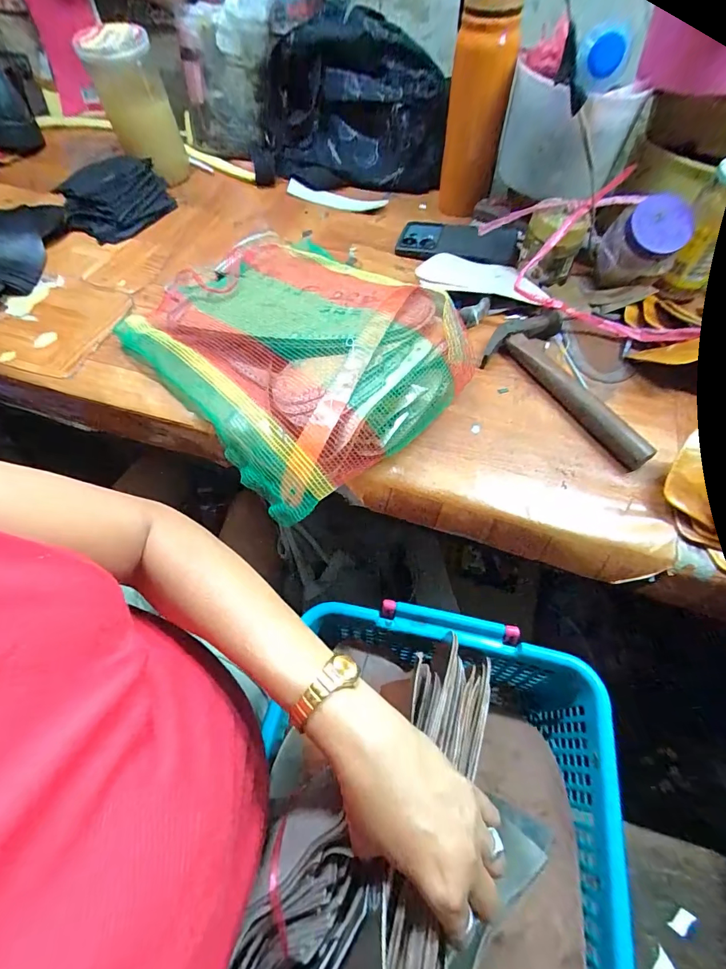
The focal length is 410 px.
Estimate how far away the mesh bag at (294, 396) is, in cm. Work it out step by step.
Edges: (236, 244), (412, 442)
Physical size parallel to the image plane ≈ 29.0 cm
Apparent size = √((412 - 236)² + (442 - 244)²) = 265 px
Depth = focal length · physical size / apparent size = 410 · 29.0 / 265 = 44.9 cm
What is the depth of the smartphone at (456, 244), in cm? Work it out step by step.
Edges: (397, 240), (518, 248)
Physical size parallel to the image plane ≈ 17.1 cm
Apparent size = √((518 - 397)² + (248 - 240)²) = 121 px
Depth = focal length · physical size / apparent size = 410 · 17.1 / 121 = 57.9 cm
